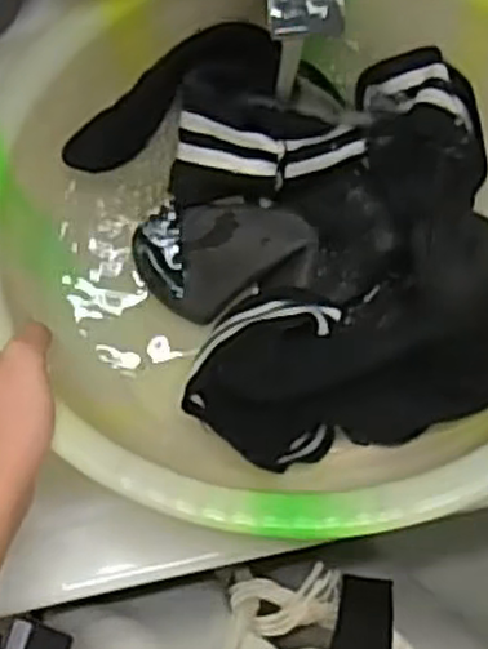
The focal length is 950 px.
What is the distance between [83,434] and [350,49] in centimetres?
32.7

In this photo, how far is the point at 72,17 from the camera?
581 mm

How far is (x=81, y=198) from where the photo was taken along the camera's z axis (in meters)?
0.628

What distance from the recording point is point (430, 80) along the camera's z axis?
627mm

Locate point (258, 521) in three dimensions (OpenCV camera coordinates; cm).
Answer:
(0.7, 9.4, 46.0)

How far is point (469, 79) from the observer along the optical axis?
24.72 inches

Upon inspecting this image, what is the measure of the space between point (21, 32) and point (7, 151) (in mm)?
100

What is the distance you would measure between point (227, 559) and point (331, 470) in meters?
0.086

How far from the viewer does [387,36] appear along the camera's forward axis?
2.105 ft

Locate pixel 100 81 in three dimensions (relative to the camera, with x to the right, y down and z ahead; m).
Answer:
(-0.095, -0.160, 0.612)

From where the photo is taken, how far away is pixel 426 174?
0.593 meters

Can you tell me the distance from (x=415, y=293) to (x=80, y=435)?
0.214 meters

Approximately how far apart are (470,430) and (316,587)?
13.4 centimetres

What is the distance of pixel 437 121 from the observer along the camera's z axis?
61.6 cm

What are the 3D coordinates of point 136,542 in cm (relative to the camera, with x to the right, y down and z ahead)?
(-7.1, 14.2, 62.1)

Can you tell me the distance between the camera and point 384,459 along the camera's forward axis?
60.2cm

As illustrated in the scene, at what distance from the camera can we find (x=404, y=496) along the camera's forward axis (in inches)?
18.37

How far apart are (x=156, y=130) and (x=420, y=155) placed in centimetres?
17.1
